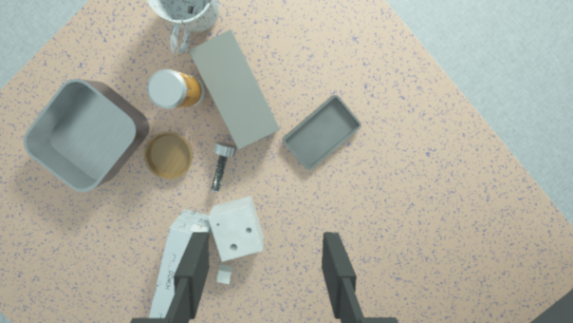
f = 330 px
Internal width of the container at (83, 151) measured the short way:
12.9 centimetres
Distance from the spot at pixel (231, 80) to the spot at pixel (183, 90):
9.3 centimetres
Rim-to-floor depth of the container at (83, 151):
5.6 centimetres
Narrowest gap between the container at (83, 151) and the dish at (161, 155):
1.0 centimetres
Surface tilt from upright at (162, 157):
90 degrees
